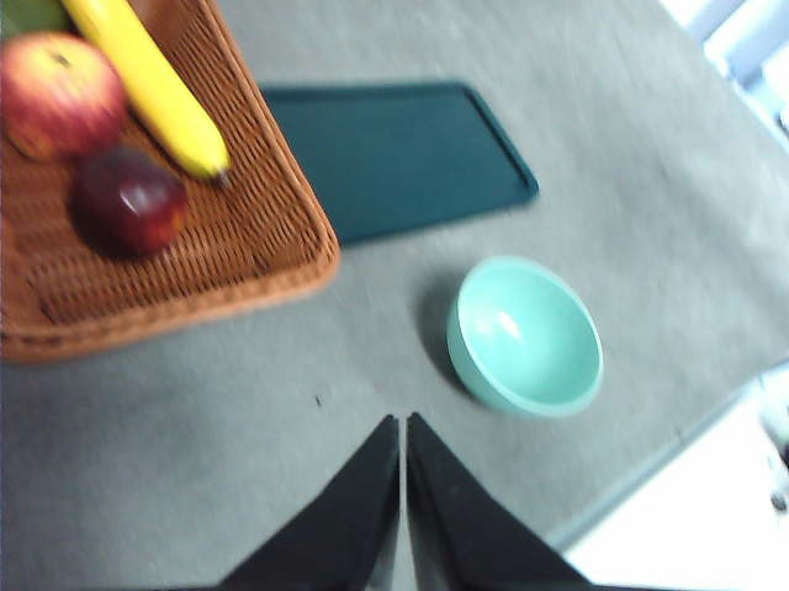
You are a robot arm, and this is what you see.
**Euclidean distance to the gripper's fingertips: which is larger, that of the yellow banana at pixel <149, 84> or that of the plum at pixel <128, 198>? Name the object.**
yellow banana

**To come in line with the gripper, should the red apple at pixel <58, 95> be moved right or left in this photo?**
right

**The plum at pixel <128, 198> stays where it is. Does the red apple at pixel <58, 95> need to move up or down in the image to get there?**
down

